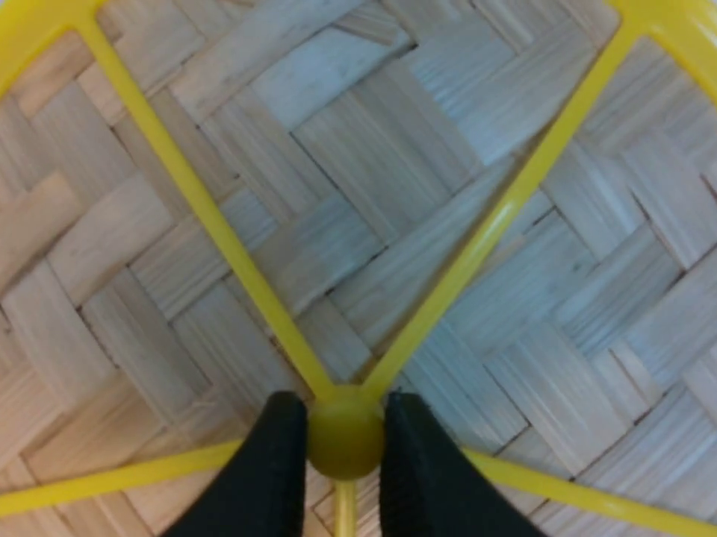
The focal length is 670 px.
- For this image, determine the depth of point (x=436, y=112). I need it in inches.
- The distance from the camera to point (x=436, y=112) is 5.1in.
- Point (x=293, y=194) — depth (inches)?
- Seen from the camera, point (x=293, y=194) lies at a depth of 5.0in.
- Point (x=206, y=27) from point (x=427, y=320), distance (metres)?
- The segment joining point (x=206, y=27) and point (x=427, y=320) has a length of 0.069m.
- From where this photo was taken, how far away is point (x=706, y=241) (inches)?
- The z-distance from the camera to point (x=706, y=241) is 5.2in.
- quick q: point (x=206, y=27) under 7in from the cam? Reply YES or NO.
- YES.
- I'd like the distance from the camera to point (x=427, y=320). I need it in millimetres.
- Point (x=427, y=320) appears at a camera distance of 127mm.
